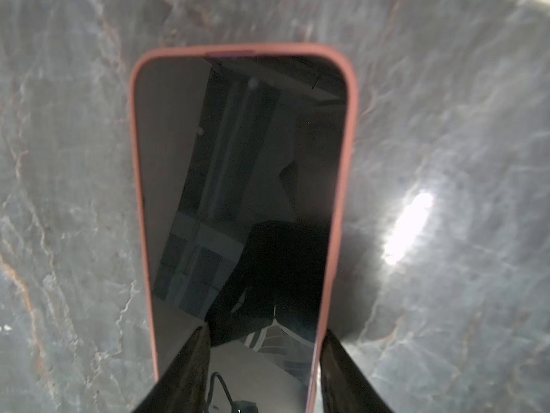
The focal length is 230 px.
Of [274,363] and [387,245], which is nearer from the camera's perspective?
[387,245]

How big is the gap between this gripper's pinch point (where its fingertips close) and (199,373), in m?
0.03

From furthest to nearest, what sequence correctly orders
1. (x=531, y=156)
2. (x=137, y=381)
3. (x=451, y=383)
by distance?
1. (x=137, y=381)
2. (x=451, y=383)
3. (x=531, y=156)

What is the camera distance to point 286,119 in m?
0.08

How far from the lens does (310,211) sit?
83 mm

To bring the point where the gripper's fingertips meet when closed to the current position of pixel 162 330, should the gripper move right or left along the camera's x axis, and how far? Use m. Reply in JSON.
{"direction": "left", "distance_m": 0.051}

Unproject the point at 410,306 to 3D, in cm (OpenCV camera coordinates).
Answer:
(4.9, 3.4, 8.6)

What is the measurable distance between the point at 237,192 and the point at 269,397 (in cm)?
9.3

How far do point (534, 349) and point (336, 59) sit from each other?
110 millimetres

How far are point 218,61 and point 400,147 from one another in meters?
0.07

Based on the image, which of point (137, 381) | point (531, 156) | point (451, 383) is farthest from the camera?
point (137, 381)

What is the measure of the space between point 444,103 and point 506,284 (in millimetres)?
58

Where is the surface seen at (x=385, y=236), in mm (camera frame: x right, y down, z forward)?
(38, 10, 81)

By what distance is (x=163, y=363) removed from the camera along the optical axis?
0.12 m

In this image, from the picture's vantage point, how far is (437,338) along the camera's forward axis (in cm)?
8.7

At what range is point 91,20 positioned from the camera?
0.08 meters

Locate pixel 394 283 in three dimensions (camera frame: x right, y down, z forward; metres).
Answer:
(0.042, 0.026, 0.085)

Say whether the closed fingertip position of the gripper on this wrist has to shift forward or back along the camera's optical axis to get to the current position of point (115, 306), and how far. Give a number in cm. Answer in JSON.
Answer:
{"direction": "forward", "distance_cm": 2.2}

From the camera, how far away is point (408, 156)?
0.243 ft

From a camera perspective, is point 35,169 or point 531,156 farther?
point 35,169

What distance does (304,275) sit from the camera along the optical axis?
0.294 ft

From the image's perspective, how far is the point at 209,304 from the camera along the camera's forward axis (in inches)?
4.08

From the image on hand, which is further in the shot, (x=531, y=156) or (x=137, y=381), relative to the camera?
(x=137, y=381)

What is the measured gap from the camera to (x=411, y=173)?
75mm

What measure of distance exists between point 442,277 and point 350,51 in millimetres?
75

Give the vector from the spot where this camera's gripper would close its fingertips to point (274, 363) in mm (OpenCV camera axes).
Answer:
(5, 15, 10)

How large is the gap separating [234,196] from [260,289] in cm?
3.8
